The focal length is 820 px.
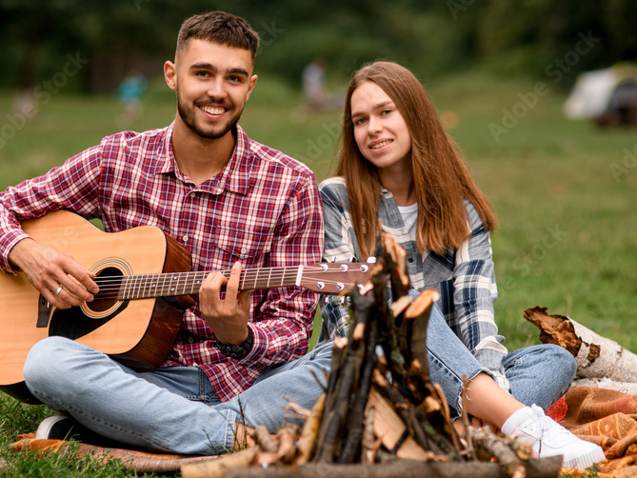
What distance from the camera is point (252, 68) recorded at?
12.6 ft

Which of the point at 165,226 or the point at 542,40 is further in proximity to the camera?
the point at 542,40

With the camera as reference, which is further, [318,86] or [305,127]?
[318,86]

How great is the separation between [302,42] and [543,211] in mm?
41462

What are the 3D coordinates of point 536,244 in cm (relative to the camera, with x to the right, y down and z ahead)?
(204, 5, 777)

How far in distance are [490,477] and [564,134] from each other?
2006 cm

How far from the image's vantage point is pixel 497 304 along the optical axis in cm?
584

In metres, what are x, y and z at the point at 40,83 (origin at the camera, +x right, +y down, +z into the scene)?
(-14.95, -8.37, 43.68)

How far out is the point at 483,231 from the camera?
149 inches

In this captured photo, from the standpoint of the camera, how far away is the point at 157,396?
3147mm

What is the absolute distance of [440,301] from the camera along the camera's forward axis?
3819mm

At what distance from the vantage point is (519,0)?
44.5 meters

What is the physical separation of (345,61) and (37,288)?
4653 centimetres

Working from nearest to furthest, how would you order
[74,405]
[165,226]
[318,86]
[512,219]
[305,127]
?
1. [74,405]
2. [165,226]
3. [512,219]
4. [305,127]
5. [318,86]

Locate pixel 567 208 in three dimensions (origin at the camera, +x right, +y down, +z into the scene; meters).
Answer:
(2.88, -0.35, 9.60)

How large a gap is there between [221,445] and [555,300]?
3.53 metres

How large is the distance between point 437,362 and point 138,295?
4.07 ft

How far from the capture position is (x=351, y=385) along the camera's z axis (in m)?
2.48

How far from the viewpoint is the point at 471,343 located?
3509 millimetres

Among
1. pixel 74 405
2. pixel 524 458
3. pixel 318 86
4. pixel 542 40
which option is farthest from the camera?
pixel 542 40

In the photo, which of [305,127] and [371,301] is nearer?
[371,301]

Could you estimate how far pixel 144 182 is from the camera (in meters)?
3.68

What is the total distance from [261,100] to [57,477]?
29.8 m
